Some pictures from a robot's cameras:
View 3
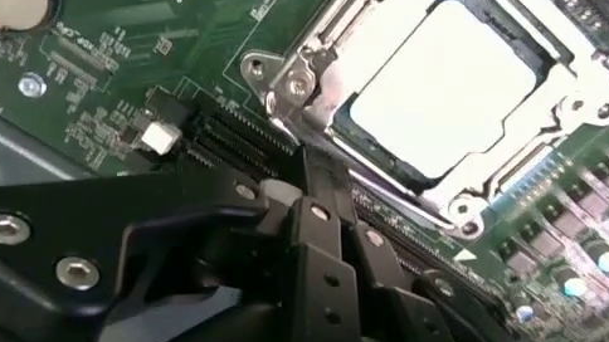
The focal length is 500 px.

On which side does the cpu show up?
right

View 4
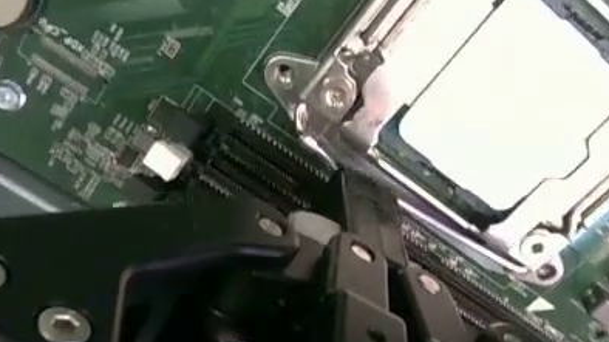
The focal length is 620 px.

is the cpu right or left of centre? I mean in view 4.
right

